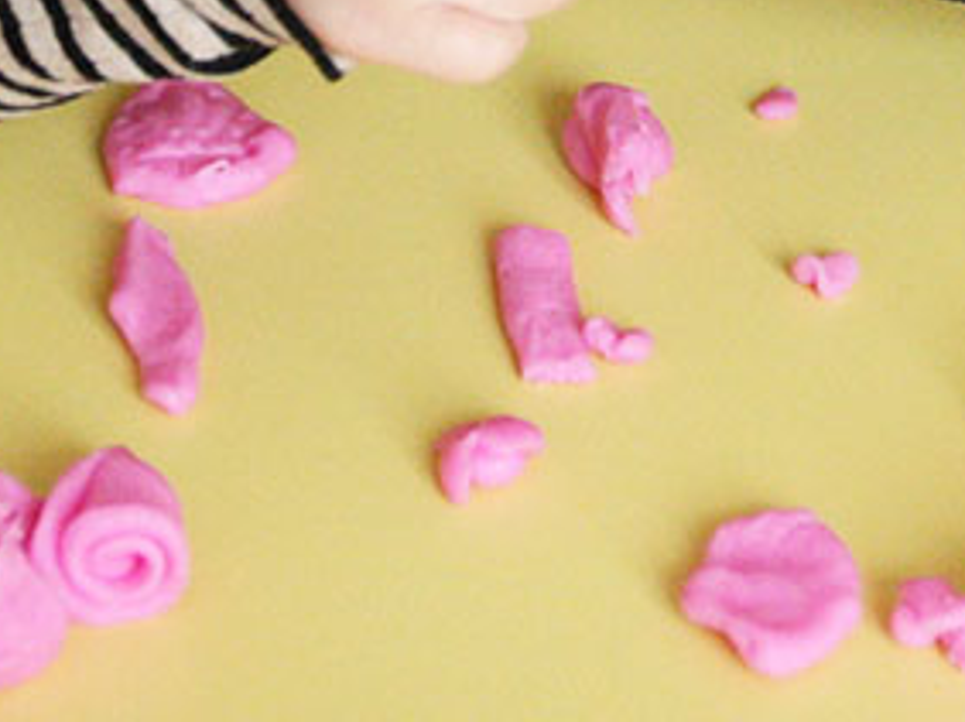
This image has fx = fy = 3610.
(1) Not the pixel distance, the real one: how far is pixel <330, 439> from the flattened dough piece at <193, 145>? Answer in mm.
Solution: Straight line: 81 mm.
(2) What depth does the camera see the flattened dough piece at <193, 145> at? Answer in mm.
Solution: I'd say 716 mm.
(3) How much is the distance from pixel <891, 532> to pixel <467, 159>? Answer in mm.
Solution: Straight line: 124 mm.
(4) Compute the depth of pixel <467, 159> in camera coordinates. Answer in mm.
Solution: 723 mm or so.
